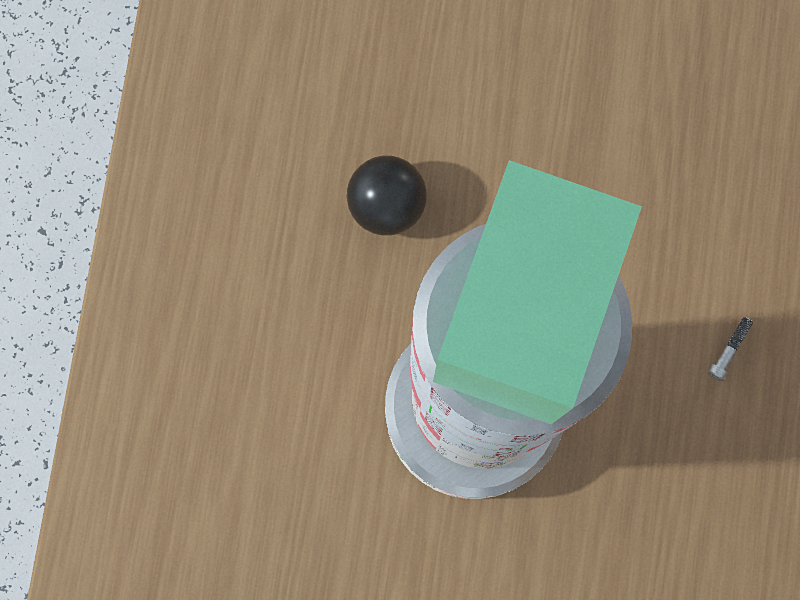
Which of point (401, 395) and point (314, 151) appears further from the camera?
point (314, 151)

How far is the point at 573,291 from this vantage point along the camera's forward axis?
1.217 ft

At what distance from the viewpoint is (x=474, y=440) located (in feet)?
1.568

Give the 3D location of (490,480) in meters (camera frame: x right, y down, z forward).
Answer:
(0.042, 0.083, 0.659)

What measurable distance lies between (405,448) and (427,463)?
0.012 metres

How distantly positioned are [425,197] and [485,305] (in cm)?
32.6

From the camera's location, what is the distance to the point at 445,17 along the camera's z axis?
0.732m

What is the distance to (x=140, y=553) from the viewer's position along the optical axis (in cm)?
68.8

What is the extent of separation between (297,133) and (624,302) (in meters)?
0.329

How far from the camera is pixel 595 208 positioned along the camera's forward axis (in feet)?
1.228

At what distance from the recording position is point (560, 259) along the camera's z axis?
37.2 centimetres

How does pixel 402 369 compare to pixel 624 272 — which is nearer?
pixel 402 369

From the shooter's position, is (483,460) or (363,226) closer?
(483,460)

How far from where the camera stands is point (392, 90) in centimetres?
72.6

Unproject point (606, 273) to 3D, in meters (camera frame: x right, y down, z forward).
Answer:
(0.054, -0.007, 0.372)

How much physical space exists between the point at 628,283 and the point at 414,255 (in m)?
0.107

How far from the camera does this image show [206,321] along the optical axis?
2.318 ft
